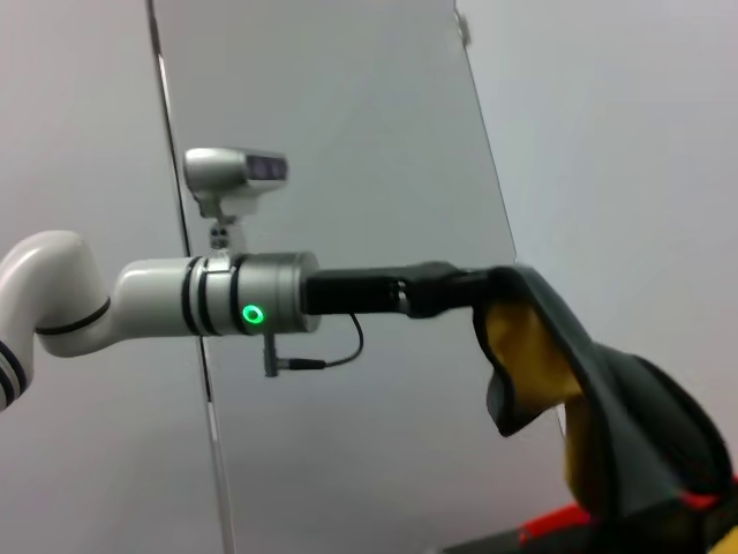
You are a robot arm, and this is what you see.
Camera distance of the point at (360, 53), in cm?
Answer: 89.9 cm
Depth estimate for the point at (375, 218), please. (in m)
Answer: 0.818 m
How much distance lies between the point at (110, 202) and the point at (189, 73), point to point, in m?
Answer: 0.185 m
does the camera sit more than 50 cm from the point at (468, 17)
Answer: yes
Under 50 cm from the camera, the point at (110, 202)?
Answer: no
